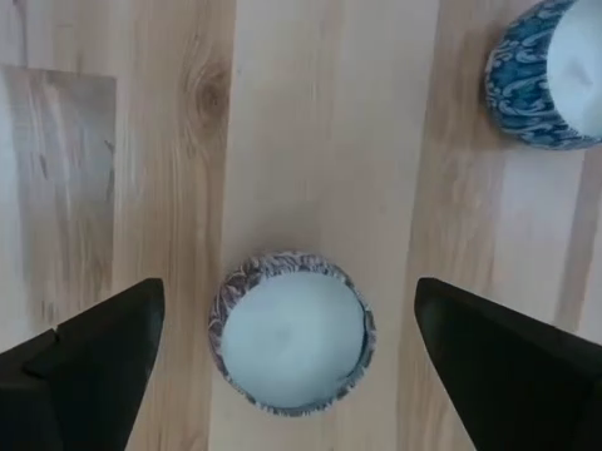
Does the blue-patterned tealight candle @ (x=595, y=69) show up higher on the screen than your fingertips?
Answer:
yes
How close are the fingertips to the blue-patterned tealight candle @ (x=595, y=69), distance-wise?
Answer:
about 15.4 centimetres
